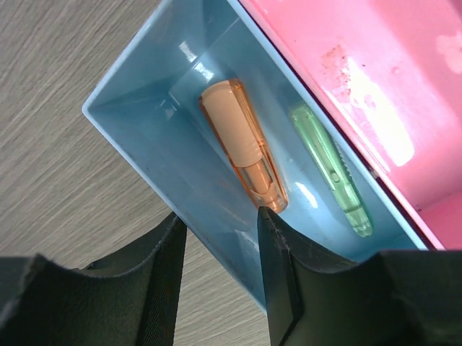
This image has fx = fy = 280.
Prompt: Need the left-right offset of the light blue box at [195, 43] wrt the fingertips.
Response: Left: 1.4 cm

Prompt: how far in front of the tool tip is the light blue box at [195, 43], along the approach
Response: 6.0 cm

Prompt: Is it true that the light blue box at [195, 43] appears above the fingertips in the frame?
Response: Yes

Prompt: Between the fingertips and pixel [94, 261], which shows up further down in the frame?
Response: Pixel [94, 261]

